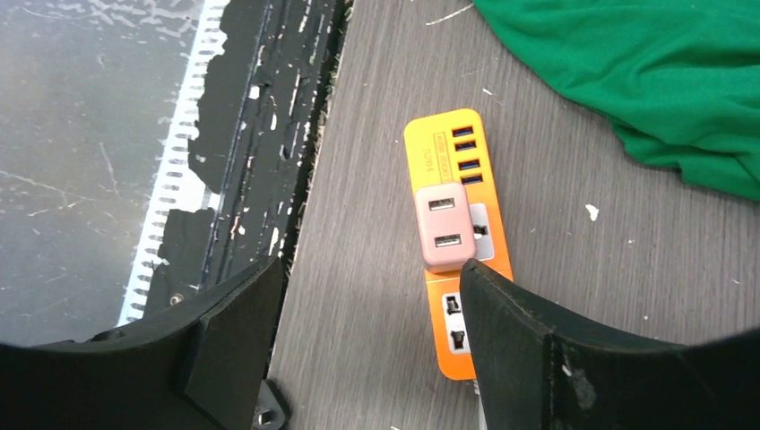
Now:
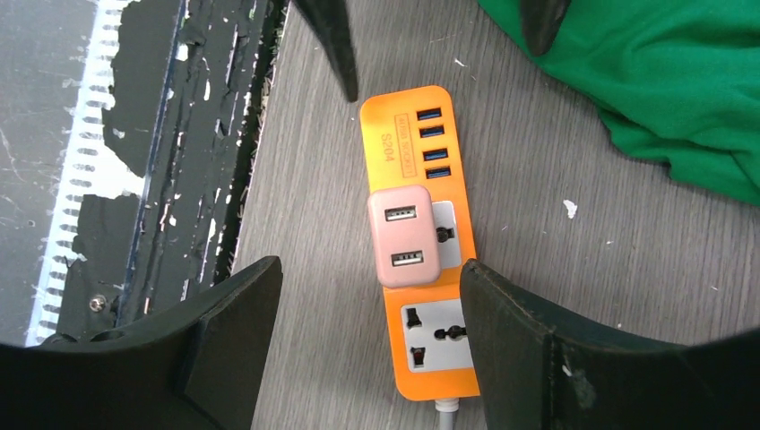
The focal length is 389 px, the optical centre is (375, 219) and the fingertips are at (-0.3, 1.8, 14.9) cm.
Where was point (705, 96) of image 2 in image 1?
[701, 106]
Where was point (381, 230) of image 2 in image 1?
[426, 218]
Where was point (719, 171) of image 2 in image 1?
[725, 172]
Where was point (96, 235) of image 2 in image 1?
[178, 243]
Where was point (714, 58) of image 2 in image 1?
[709, 76]
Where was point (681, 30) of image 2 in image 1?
[678, 54]
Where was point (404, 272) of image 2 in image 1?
[446, 252]
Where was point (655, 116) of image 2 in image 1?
[660, 125]
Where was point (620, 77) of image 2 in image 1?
[628, 96]
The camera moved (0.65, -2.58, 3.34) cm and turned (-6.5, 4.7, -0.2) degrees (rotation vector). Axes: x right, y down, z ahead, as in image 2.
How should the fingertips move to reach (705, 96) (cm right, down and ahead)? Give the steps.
Match in image 1: (701, 106)
Lens distortion: small
Corrected for the turn = (701, 106) rotated by (6.5, -4.7, 0.2) degrees = (662, 66)
Disparity in x = 662 - 705 = -43 px
Pixels from centre = 662 - 375 = 287 px
Depth = (focal length * move right - pixels from centre * move ahead) / disparity = (389 * 0.65 - 287 * 3.34) / (-43) = (252.85 - 958.58) / (-43) = -705.73 / (-43) = 16.4 cm
Right of the camera: about 14.1 cm
Down from the camera: about -5.3 cm
Offset = (right, down, depth) - fingertips = (14.1, -5.3, 16.4) - (-0.3, 1.8, 14.9) = (14.4, -7.1, 1.5) cm
Would the fingertips close on that exact spot? no
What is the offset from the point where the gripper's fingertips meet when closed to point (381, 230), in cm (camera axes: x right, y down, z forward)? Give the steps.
Match in image 1: (426, 218)
Lens distortion: small
Corrected for the turn = (426, 218) rotated by (6.5, -4.7, 0.2) degrees = (394, 174)
Disparity in y = 174 - 230 = -56 px
Pixels from centre = 174 - 219 = -45 px
Depth = (focal length * move down - pixels from centre * move ahead) / disparity = (389 * (-2.58) - (-45) * 3.34) / (-56) = (-1003.62 - (-150.3)) / (-56) = -853.32 / (-56) = 15.2 cm
Right of the camera = (x - centre x) * depth / focal length = (381 - 375) * 15.2 / 389 = 0.2 cm
Down from the camera = (y - centre y) * depth / focal length = (230 - 219) * 15.2 / 389 = 0.4 cm
Offset = (right, down, depth) - fingertips = (0.2, 0.4, 15.2) - (-0.3, 1.8, 14.9) = (0.5, -1.4, 0.3) cm
Would the fingertips close on that exact spot? maybe
